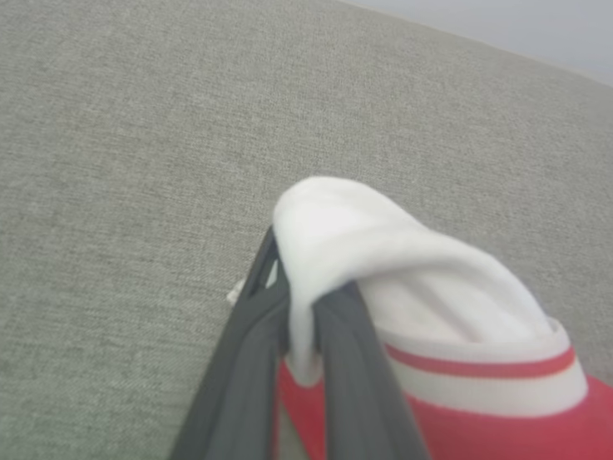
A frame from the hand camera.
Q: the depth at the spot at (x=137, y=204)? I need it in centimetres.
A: 16.0 cm from the camera.
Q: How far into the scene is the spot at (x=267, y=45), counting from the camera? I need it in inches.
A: Close to 9.7 in.
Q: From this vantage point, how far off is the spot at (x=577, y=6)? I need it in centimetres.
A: 46.3 cm from the camera.
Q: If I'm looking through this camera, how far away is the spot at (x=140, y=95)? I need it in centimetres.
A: 19.4 cm or so.
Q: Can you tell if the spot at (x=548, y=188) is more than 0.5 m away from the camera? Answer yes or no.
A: No.
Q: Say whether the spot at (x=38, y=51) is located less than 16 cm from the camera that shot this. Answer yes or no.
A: No.
